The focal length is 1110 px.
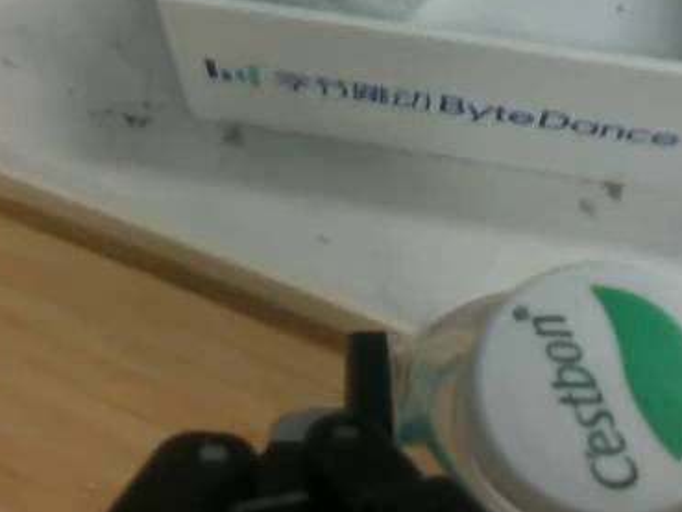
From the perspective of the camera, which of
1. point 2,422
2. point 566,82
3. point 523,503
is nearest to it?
point 523,503

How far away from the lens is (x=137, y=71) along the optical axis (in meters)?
0.405

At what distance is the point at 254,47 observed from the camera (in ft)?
1.117

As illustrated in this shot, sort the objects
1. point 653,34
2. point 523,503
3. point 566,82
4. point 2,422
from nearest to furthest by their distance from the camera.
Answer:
point 523,503 < point 566,82 < point 2,422 < point 653,34

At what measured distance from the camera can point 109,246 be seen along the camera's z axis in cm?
37.8

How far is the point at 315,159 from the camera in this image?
1.281ft

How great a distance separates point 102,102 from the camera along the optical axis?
15.80 inches

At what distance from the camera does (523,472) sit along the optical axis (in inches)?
5.22

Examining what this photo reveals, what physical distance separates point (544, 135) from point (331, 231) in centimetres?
7.8

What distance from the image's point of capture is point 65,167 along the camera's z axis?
39.3 cm

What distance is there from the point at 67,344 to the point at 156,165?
0.229ft

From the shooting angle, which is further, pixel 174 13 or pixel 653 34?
pixel 653 34

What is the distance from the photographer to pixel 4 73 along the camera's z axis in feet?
1.335

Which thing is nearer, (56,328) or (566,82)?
(566,82)

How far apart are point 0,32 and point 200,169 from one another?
0.096 m

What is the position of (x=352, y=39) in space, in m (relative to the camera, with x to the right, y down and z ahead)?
(0.003, -0.064, 0.327)

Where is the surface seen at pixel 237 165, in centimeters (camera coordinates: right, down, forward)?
(-3.6, -3.2, 39.1)

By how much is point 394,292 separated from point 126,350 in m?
0.090

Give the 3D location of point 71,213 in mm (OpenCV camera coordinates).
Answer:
(-91, -15, 379)

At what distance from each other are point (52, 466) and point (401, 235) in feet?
0.441

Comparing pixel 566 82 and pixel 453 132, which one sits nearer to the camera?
pixel 566 82

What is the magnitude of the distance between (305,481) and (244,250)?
252mm

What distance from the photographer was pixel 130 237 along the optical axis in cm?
37.7
